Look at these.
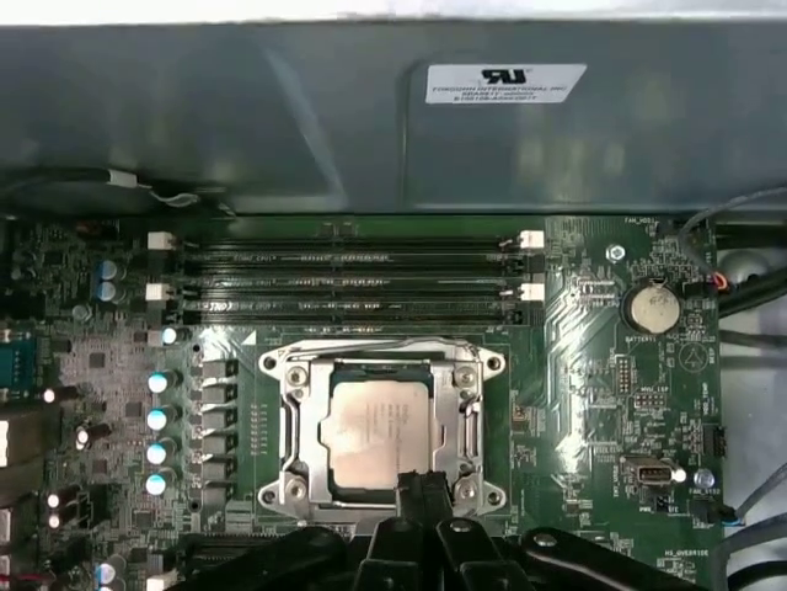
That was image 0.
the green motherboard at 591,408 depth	20.4 cm.
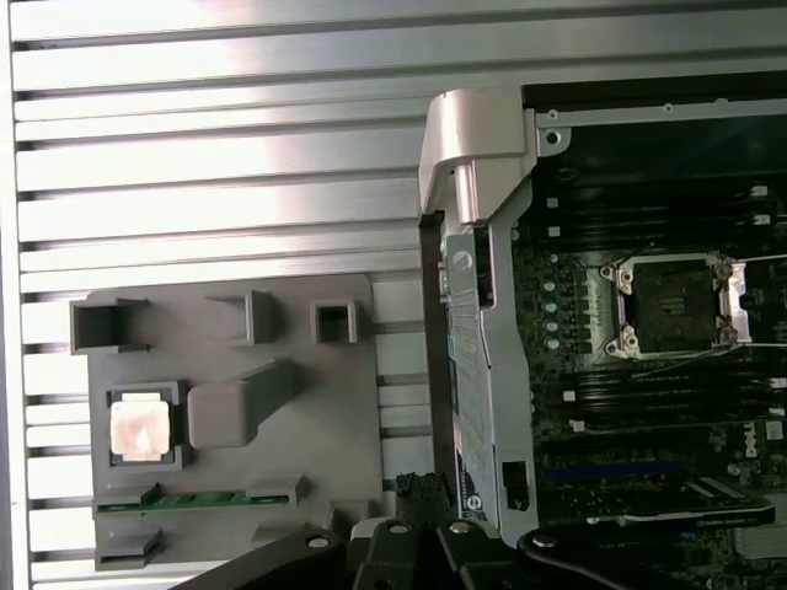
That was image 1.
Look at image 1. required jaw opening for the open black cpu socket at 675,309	5.8 cm.
